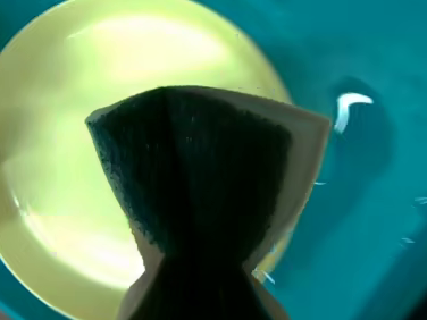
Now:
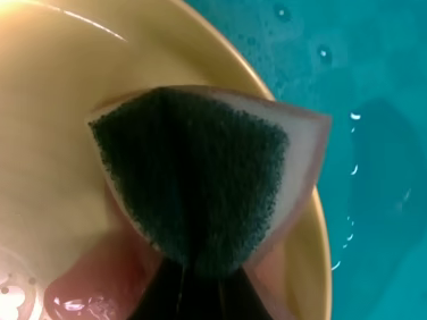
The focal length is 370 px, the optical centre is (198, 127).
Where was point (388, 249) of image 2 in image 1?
[356, 178]
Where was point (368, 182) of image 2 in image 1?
[342, 132]
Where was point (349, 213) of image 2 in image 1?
[328, 151]
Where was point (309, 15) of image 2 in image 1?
[306, 31]
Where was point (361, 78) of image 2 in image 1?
[339, 68]
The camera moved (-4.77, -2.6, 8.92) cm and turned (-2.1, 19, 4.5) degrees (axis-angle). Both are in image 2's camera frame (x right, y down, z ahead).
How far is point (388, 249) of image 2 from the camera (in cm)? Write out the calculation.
Match in image 1: (356, 178)
Lens distortion: small
With the camera's turn undone = (356, 178) rotated by (2.1, -19, -4.5) degrees = (227, 154)
Shift in x = 227 − 388 = -161 px
Pixels from centre = 227 − 198 = 29 px
Depth = (focal length × move right − pixels from centre × move ahead) / shift = (370 × (-4.77) − 29 × 8.92) / (-161) = (-1764.9 − 258.68) / (-161) = -2023.58 / (-161) = 12.6 cm
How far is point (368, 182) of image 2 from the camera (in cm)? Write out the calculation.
Match in image 1: (342, 132)
Lens distortion: small
With the camera's turn undone = (342, 132) rotated by (2.1, -19, -4.5) degrees = (212, 113)
Shift in x = 212 − 368 = -156 px
Pixels from centre = 212 − 198 = 14 px
Depth = (focal length × move right − pixels from centre × move ahead) / shift = (370 × (-4.77) − 14 × 8.92) / (-156) = (-1764.9 − 124.88) / (-156) = -1889.78 / (-156) = 12.1 cm
